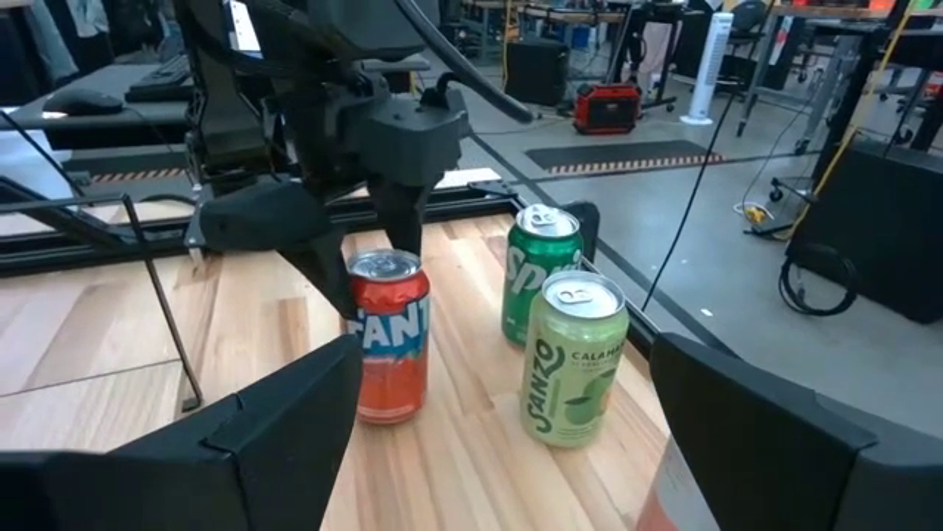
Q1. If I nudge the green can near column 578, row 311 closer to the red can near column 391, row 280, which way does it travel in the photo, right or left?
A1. Left

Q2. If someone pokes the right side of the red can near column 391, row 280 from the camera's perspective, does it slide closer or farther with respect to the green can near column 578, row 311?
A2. Farther

